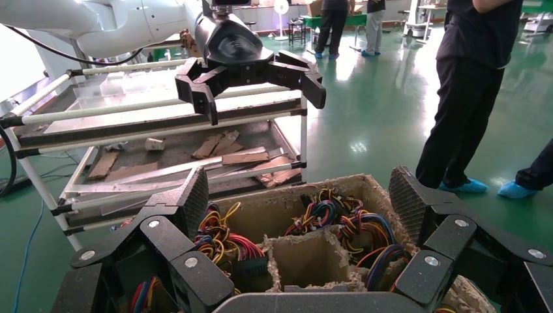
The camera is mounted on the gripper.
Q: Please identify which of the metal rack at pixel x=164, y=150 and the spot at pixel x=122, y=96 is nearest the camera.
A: spot at pixel x=122, y=96
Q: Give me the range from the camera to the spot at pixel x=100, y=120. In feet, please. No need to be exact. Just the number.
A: 3
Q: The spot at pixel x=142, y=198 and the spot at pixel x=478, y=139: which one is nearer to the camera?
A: spot at pixel x=142, y=198
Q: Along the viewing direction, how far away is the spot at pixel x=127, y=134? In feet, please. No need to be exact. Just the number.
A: 3
